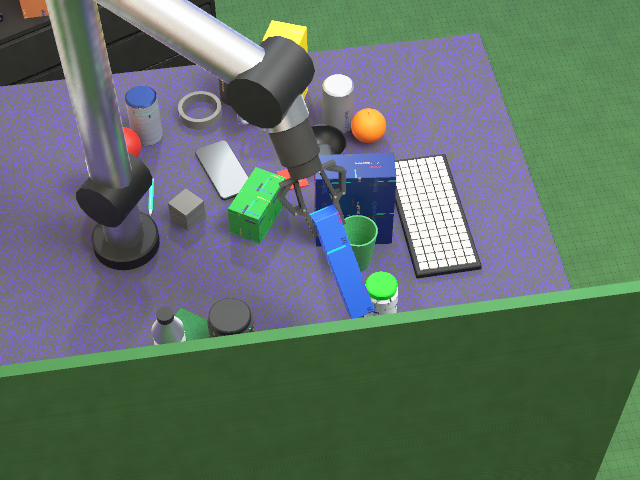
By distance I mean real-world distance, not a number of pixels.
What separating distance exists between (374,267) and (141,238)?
460mm

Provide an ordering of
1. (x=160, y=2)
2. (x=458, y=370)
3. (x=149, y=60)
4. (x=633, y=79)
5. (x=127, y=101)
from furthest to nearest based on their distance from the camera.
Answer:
(x=633, y=79)
(x=149, y=60)
(x=127, y=101)
(x=458, y=370)
(x=160, y=2)

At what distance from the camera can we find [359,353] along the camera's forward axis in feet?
5.83

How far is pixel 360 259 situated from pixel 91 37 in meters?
0.69

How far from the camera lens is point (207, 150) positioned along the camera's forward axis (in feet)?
8.05

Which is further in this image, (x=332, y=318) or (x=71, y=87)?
(x=332, y=318)

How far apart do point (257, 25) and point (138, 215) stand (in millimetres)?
1927

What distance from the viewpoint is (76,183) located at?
2.41 meters

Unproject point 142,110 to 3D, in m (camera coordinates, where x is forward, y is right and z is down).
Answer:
(2.384, -0.366, -0.267)

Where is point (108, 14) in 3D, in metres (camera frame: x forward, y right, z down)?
(3.051, -0.557, -0.594)

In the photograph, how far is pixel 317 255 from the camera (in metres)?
2.29

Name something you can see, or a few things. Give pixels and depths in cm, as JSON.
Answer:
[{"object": "box", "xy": [256, 206], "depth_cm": 226.8}]

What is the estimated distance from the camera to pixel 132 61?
321.4 cm

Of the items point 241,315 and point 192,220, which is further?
point 192,220

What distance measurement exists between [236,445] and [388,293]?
400mm

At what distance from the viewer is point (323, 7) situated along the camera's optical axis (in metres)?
4.07

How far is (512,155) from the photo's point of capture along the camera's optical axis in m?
2.45

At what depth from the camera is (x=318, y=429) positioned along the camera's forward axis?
194.5cm
